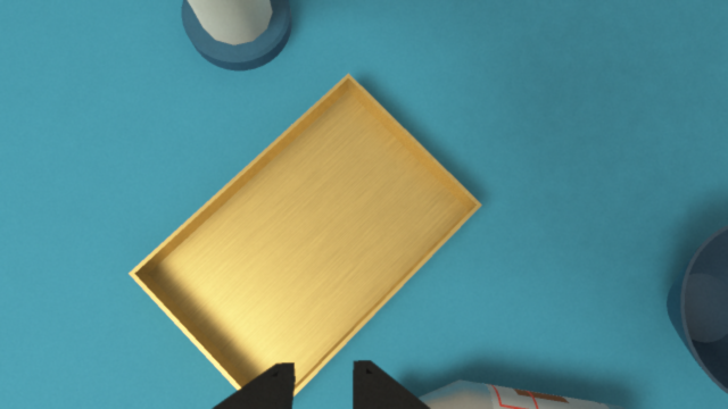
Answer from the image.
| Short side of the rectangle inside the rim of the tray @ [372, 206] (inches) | 5.7 |
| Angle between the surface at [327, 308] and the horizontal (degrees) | 0 |
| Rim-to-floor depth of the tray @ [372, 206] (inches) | 1.1 |
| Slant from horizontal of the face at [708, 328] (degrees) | 0 |
